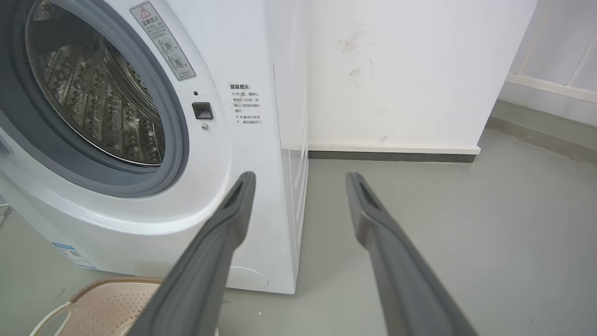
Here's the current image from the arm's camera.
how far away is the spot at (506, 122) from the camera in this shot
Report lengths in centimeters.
That's 110.6 cm.
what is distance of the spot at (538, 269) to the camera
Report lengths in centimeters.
Looks like 57.5 cm.
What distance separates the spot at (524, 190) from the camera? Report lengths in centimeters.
80.2 cm.
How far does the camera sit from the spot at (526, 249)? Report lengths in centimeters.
I'd say 62.2 cm.
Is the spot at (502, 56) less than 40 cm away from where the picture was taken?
No
